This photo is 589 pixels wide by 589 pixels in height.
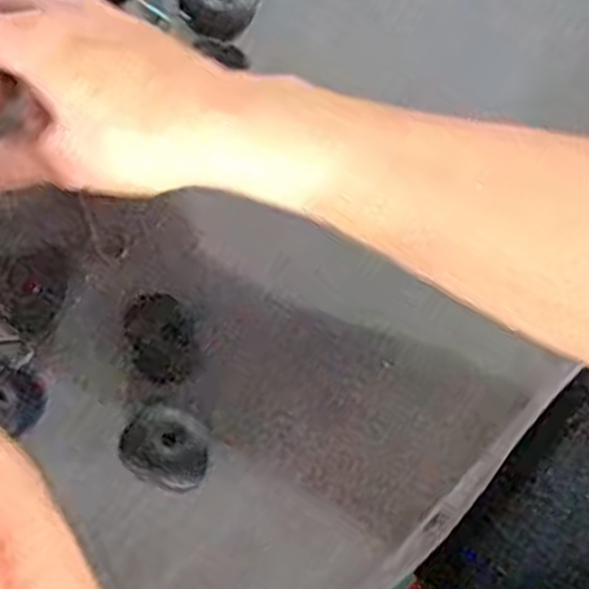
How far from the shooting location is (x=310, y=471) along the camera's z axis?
39.9cm

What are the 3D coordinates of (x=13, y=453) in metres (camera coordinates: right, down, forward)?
(-0.100, 0.057, 0.337)

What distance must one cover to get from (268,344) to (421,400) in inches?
2.70

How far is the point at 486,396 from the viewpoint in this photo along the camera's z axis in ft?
1.338

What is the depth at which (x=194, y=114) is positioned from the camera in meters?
0.325

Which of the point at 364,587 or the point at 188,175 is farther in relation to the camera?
the point at 364,587

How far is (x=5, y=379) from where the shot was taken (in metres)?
0.390

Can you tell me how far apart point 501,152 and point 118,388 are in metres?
0.179

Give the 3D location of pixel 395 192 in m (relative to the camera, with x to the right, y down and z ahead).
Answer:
(0.032, -0.033, 0.321)

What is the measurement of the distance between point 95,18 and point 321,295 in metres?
0.145

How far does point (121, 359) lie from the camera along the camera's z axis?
39.8 cm

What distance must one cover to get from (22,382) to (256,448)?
0.328ft

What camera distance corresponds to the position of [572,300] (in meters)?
0.316

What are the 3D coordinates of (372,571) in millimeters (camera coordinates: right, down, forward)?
(31, 112, 387)

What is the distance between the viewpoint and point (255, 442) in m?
0.401

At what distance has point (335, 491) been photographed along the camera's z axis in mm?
398

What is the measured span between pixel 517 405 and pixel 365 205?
0.429 feet

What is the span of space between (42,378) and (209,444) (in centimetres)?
7.4

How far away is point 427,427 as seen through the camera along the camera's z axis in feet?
1.334

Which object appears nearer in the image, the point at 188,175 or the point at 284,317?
the point at 188,175
